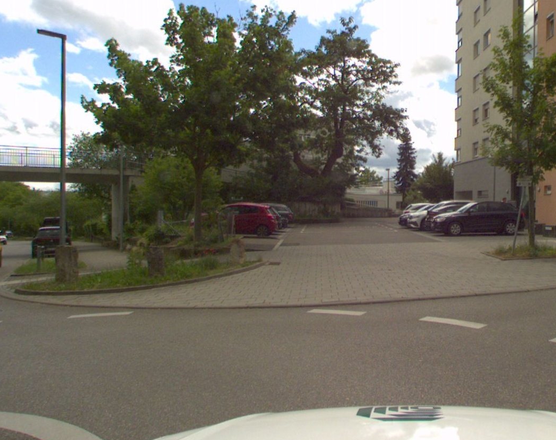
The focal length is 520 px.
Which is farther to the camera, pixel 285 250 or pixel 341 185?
pixel 341 185

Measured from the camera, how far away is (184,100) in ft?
51.6

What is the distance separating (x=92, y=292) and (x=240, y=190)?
30474 mm

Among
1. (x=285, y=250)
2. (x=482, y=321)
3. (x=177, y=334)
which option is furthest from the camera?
(x=285, y=250)

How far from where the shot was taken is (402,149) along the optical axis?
68.8 metres

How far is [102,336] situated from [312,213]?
3274 centimetres

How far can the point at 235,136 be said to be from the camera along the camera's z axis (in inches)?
746

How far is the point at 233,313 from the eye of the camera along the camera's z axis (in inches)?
350

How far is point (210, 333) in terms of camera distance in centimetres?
739

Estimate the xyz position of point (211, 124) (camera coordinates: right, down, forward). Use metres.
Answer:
(-1.89, -2.98, 16.97)

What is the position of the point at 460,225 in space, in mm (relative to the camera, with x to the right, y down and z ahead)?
(8312, 244, 22227)

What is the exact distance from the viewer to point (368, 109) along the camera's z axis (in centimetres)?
4155

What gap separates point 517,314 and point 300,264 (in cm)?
815

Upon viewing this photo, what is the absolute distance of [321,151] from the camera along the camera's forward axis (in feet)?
158

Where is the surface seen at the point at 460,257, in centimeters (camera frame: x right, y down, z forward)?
(510, 104, 1367)

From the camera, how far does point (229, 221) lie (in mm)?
23245

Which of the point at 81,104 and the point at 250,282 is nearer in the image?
the point at 250,282

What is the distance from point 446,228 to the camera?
73.3 feet

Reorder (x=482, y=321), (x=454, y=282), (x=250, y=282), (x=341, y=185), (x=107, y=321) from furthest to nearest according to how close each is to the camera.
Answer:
(x=341, y=185) > (x=250, y=282) > (x=454, y=282) > (x=107, y=321) > (x=482, y=321)

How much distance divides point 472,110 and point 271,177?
1771 cm

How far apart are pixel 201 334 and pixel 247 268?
21.1 ft

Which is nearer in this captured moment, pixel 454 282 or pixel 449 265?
pixel 454 282

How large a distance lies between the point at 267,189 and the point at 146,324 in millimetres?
32145
